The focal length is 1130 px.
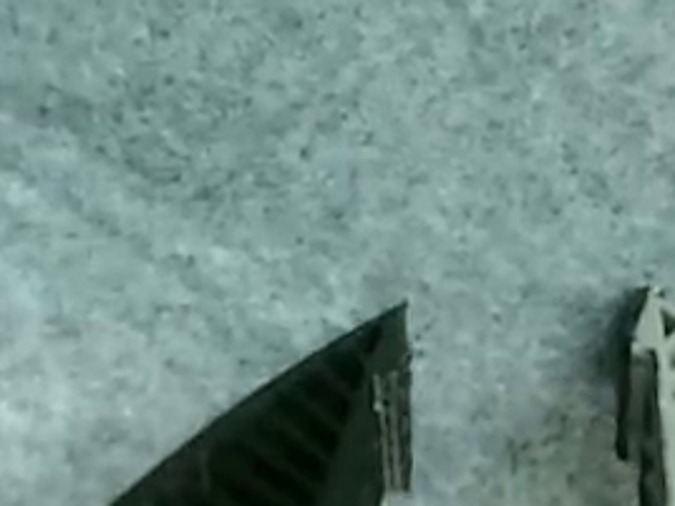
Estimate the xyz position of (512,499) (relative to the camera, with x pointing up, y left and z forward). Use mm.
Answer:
(-27, -19, 127)

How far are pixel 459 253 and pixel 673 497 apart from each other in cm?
3.9

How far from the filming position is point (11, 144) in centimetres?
12.3

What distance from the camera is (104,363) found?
0.13 meters

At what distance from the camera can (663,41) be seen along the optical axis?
0.379ft

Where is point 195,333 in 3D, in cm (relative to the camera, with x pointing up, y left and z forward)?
(-0.9, 1.5, 12.6)

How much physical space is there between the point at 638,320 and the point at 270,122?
0.144ft

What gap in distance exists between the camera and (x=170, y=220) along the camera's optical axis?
0.12 metres

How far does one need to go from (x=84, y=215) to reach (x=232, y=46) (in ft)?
0.08

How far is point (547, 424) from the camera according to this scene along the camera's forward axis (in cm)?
12.5

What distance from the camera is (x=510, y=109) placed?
0.388ft

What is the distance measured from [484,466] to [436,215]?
0.03 meters

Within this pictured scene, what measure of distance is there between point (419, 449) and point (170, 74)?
0.159ft

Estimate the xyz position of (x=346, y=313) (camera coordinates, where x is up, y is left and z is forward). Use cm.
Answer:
(-0.7, -0.1, 12.4)

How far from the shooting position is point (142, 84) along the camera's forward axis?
12.1 centimetres

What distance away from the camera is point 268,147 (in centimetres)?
12.1

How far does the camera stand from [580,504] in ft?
0.42
